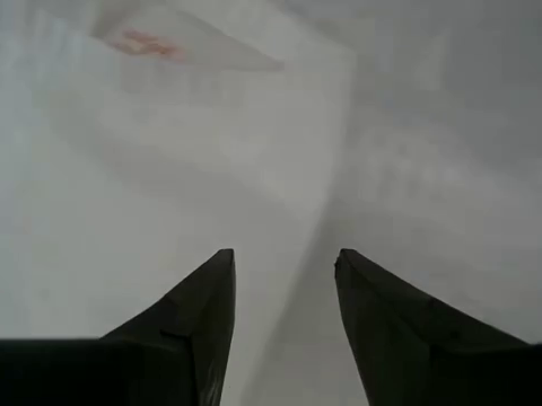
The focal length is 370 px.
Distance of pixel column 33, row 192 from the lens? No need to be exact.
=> 0.16 meters
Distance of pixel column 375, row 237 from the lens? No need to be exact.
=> 0.17 meters
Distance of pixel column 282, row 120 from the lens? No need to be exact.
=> 0.17 meters
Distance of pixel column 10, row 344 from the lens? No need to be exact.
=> 0.03 meters
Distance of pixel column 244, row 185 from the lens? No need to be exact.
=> 0.17 meters
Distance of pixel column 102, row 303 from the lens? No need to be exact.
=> 0.16 meters
